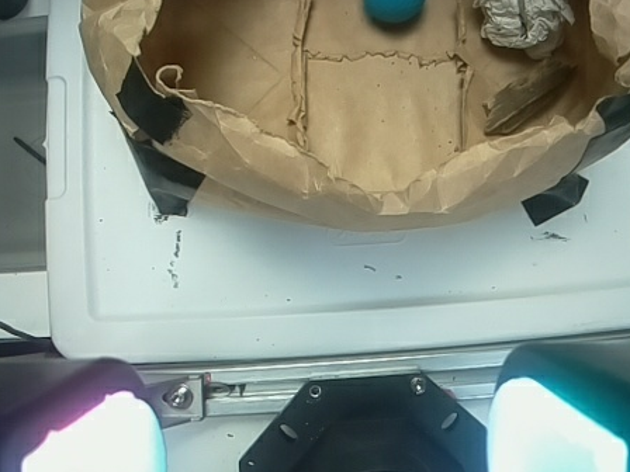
Compute the norm of the vector from point (573, 111) to point (248, 17).
[A] 21.4 cm [B] 5.9 cm [C] 11.3 cm [D] 40.8 cm
=> A
Estimate how far point (390, 332) lies from point (242, 92) in the physical scene.
[A] 29.8 cm [B] 49.6 cm [C] 17.9 cm
=> C
What depth would a depth sensor at the camera report for point (446, 267)?
[A] 29.1 cm [B] 51.4 cm [C] 16.5 cm [D] 90.6 cm
=> A
Could you check if point (573, 111) is closer to the camera than 10 cm?
[A] Yes [B] No
=> B
Measure point (485, 322) to point (446, 267), straight line.
[A] 4.2 cm [B] 6.3 cm
=> A
Need depth of point (390, 332) from the camera.
[A] 28.9 cm [B] 18.1 cm
=> A
In this picture, how far from the camera is point (242, 92)?
[A] 54.7 cm [B] 29.6 cm [C] 16.1 cm
=> B
